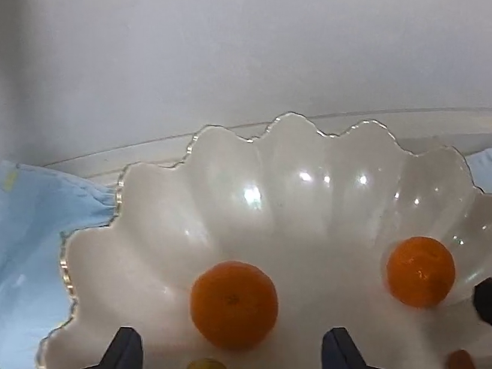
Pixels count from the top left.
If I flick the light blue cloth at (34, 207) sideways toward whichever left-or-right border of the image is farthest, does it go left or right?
right

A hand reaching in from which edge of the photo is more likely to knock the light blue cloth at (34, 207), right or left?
left

